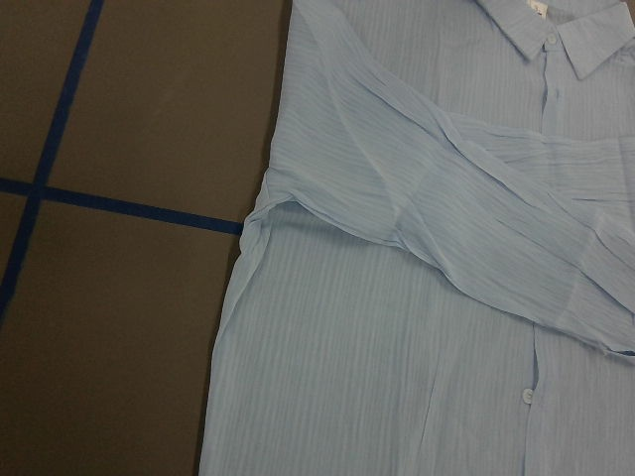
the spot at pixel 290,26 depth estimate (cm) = 41.3
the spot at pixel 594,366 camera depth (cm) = 40.6
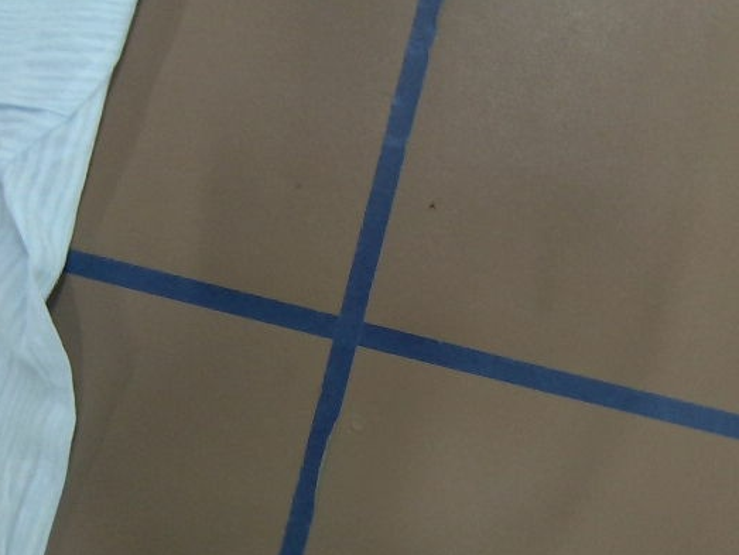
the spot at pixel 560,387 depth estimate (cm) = 25.9
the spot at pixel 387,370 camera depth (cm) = 26.3
